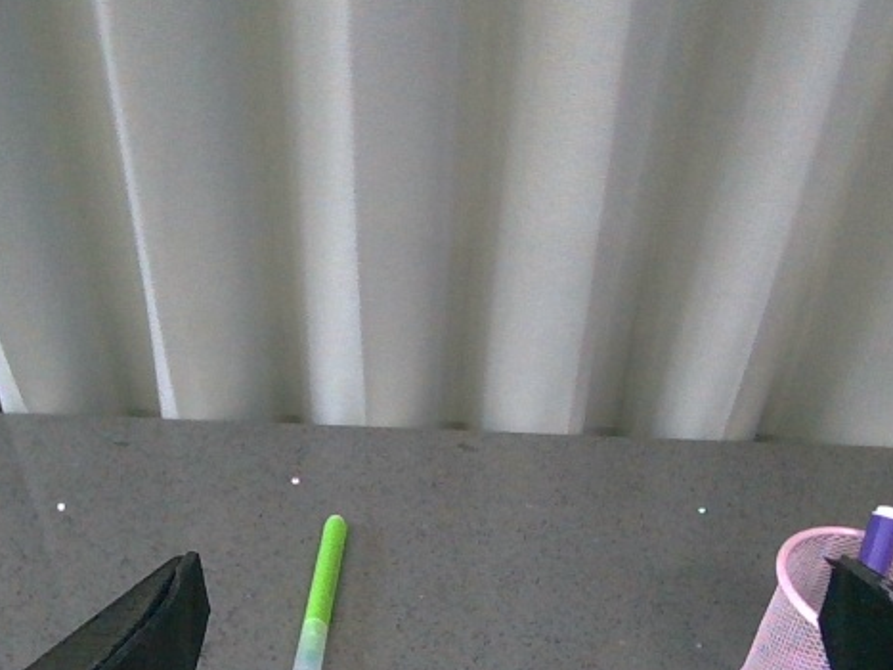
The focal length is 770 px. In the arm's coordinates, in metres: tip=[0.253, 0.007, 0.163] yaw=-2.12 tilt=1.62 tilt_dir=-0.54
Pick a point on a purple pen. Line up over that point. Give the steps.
Purple pen: at (886, 525)
Where the gripper would land: below the image
Offset right in the image ≈ 0.223 m
Offset up in the image ≈ 0.239 m
Image right, in the arm's axes = (cos(yaw), sin(yaw)) = (cos(-2.12), sin(-2.12)) = (-0.522, -0.853)
Image up, in the arm's axes = (-sin(yaw), cos(yaw)) = (0.853, -0.522)
Move = offset right · image right + offset up · image up = 0.223 · (-0.522, -0.853) + 0.239 · (0.853, -0.522) = (0.087, -0.315) m
New position = tip + move = (0.253, 0.007) + (0.087, -0.315) = (0.340, -0.308) m
Length of the move = √(0.087² + (-0.315)²) = 0.327 m
Already lined up (within 0.02 m)? 0.327 ≥ 0.02, so no
